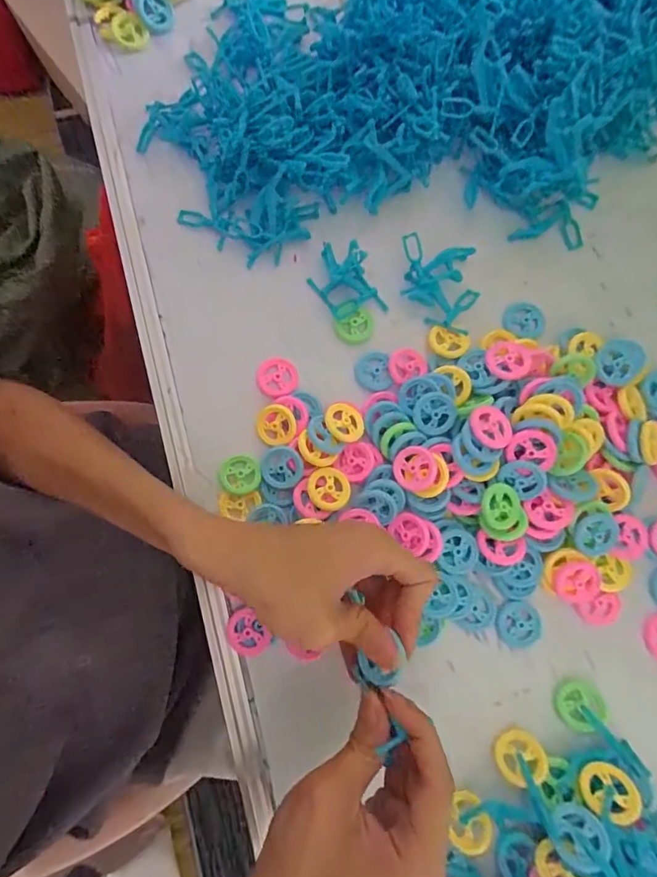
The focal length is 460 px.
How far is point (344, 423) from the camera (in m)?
0.324
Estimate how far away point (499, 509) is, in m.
0.301
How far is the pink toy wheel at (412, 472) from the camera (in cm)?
31.3
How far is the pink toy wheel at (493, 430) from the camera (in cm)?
30.6
